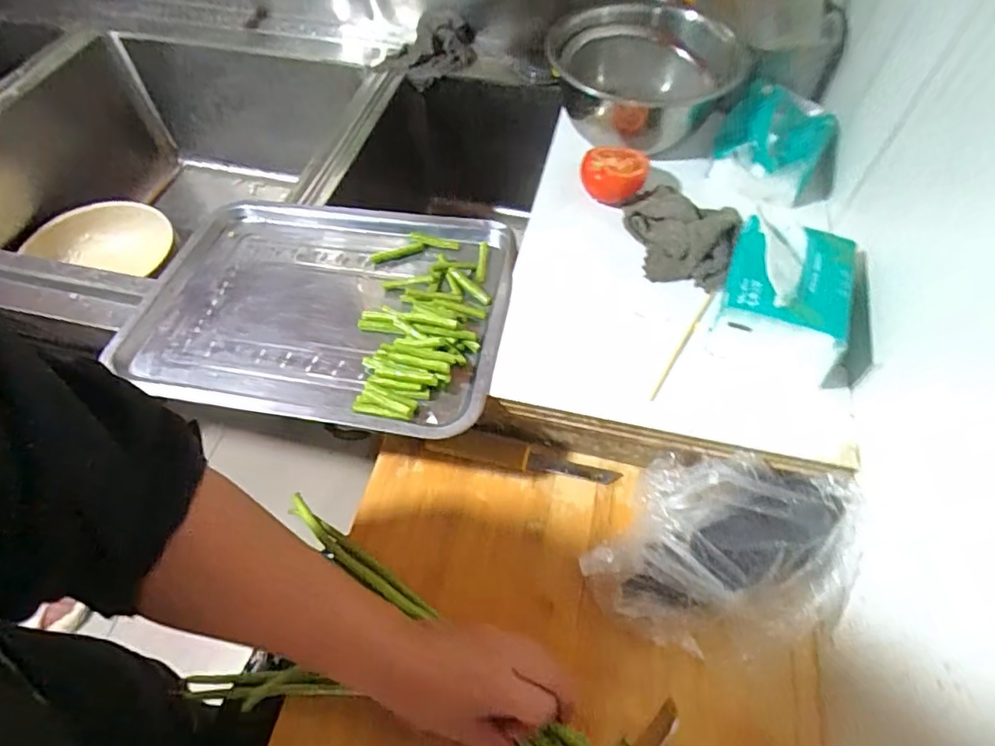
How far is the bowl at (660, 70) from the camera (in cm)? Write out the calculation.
Endpoints: (546, 57), (750, 57)
Physical size ≈ 22.8 cm
Size in the image = 750 - 546 = 204 px
Focal length ≈ 560 px
Depth = focal length * physical size / size in the image = 560 * 22.8 / 204 = 62.6 cm
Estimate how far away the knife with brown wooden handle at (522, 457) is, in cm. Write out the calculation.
Endpoints: (427, 441), (612, 484)
Physical size ≈ 17.7 cm
Size in the image = sqrt((612 - 427)^2 + (484 - 441)^2) = 190 px
Depth = focal length * physical size / size in the image = 560 * 17.7 / 190 = 52.2 cm
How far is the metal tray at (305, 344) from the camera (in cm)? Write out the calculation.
Endpoints: (101, 354), (485, 407)
Physical size ≈ 37.2 cm
Size in the image = sqrt((485 - 101)^2 + (407 - 354)^2) = 388 px
Depth = focal length * physical size / size in the image = 560 * 37.2 / 388 = 53.7 cm
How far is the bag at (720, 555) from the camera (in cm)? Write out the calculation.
Endpoints: (581, 557), (862, 557)
Physical size ≈ 21.8 cm
Size in the image = 862 - 581 = 281 px
Depth = focal length * physical size / size in the image = 560 * 21.8 / 281 = 43.4 cm
